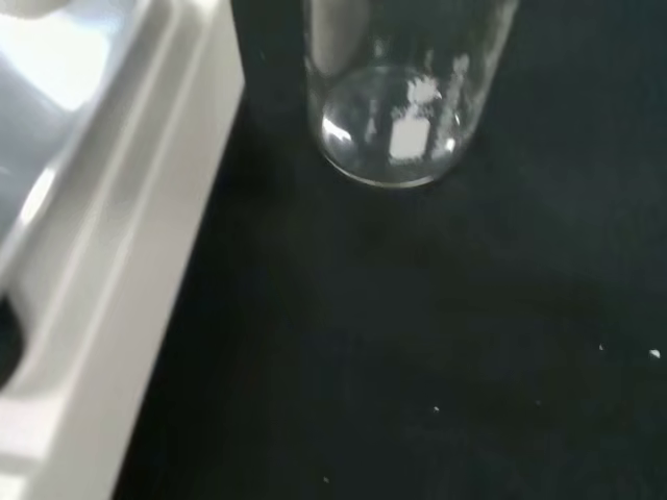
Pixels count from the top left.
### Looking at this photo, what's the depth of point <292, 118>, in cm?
About 24.9 centimeters from the camera.

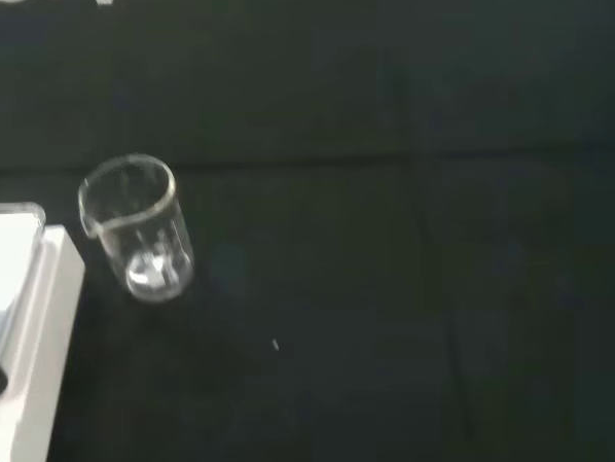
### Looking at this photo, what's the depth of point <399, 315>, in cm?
About 49.5 centimeters from the camera.

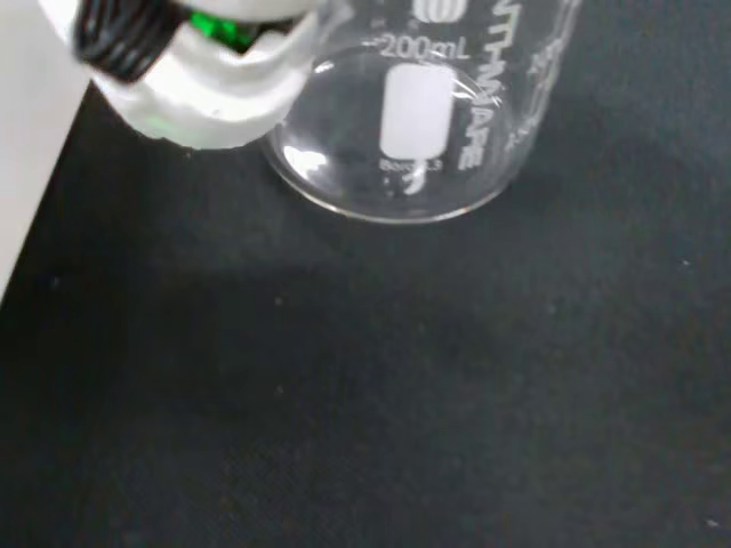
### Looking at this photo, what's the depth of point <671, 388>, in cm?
About 12.9 centimeters from the camera.

